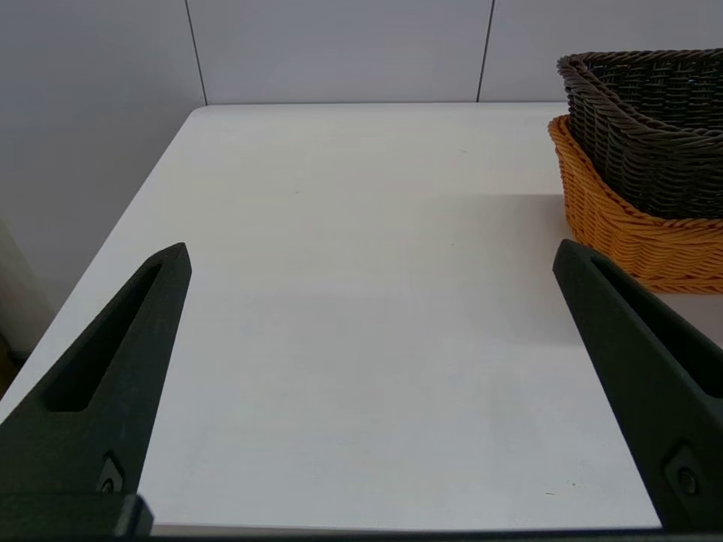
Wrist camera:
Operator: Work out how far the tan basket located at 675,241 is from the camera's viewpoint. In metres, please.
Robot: 0.35
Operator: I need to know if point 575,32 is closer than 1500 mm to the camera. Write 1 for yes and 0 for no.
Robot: 1
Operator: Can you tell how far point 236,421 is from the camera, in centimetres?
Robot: 31
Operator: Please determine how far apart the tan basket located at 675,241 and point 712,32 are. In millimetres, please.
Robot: 491
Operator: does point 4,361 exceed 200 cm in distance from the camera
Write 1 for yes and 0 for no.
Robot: 0
